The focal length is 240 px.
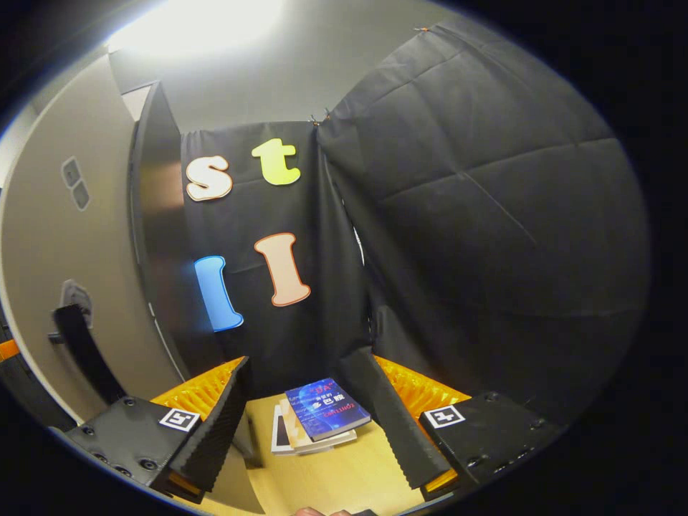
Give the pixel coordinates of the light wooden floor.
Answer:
[335, 476]

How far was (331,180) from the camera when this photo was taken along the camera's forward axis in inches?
38.03

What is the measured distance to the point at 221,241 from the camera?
770 mm

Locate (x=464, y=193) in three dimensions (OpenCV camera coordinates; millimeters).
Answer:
(286, -168, 469)

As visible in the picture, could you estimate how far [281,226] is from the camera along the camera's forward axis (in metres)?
0.889

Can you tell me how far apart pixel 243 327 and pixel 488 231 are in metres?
0.867

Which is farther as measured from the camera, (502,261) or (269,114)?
(269,114)

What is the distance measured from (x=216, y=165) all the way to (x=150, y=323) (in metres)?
0.803

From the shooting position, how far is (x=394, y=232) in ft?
2.415

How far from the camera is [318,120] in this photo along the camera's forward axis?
1022 millimetres

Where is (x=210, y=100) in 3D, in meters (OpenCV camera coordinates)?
(-0.633, -0.939, 0.764)

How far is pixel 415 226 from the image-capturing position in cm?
63.7

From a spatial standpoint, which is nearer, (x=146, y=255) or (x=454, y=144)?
(x=146, y=255)

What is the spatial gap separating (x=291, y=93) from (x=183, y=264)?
119.5 centimetres

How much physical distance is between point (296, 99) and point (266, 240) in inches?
36.44

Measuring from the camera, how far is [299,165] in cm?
95.0

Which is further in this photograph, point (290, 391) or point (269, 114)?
point (269, 114)

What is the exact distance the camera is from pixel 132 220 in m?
0.217
